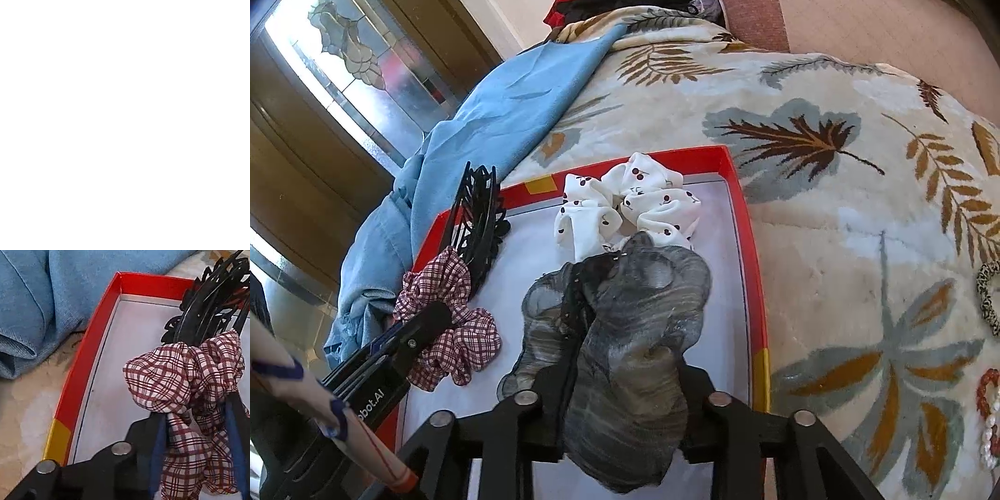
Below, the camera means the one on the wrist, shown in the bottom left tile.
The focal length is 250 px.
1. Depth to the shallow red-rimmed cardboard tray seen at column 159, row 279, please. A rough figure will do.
About 18 centimeters.
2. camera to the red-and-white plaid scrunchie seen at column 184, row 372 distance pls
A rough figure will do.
About 10 centimeters.
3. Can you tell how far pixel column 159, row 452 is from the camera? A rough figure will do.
About 9 centimeters.
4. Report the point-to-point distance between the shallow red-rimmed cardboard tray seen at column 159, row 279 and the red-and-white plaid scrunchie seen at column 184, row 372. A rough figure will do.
About 11 centimeters.
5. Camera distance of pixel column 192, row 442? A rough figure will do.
About 10 centimeters.
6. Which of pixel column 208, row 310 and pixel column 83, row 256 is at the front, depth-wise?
Pixel column 208, row 310.
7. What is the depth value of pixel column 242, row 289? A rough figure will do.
About 15 centimeters.
